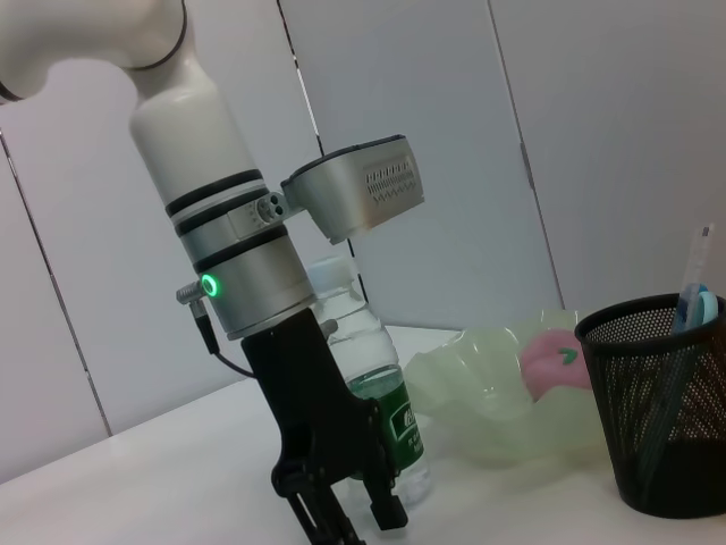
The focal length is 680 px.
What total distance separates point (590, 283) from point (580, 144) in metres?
0.136

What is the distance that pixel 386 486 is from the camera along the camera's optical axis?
16.42 inches

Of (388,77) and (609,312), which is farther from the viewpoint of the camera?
(388,77)

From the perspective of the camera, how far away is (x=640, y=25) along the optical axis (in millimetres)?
542

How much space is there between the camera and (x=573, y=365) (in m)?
0.554

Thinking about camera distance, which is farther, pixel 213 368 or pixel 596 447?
pixel 213 368

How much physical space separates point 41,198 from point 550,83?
1.961 feet

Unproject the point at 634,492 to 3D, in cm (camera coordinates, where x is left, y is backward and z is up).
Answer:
(-15.1, -39.7, -12.5)

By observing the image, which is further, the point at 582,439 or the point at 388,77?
the point at 388,77

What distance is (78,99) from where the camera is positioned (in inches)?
33.36

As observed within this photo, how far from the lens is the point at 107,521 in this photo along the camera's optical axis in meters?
0.601

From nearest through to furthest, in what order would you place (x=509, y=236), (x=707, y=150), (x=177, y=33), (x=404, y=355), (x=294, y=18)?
(x=177, y=33) → (x=707, y=150) → (x=509, y=236) → (x=404, y=355) → (x=294, y=18)

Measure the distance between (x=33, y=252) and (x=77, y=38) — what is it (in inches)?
22.19

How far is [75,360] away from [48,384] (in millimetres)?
40

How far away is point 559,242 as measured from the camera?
0.687m

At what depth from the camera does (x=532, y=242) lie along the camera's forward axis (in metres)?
0.720

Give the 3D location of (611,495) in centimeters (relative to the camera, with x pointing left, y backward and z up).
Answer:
(-14.7, -42.2, -13.5)

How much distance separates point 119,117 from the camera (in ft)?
2.860

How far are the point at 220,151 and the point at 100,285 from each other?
22.52 inches

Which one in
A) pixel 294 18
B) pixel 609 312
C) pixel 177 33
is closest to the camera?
pixel 177 33

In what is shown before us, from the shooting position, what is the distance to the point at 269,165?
3.200 ft

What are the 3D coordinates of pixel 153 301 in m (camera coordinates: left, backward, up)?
(0.282, -0.897, -0.036)

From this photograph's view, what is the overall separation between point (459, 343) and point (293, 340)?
299mm
